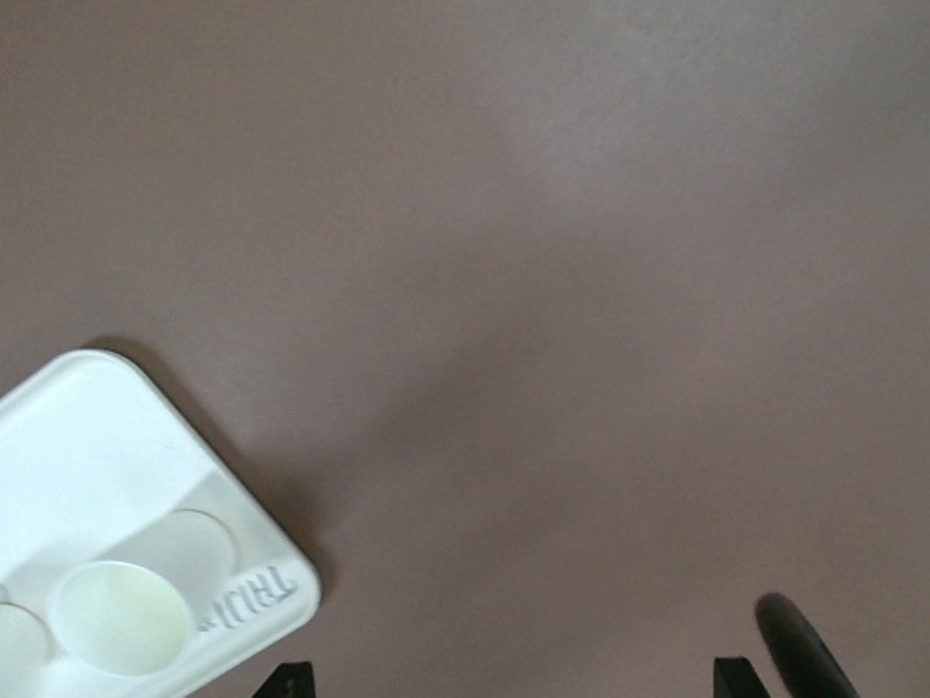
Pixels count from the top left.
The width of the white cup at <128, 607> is 6.9 centimetres.
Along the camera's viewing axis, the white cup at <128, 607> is 37.5 centimetres out.
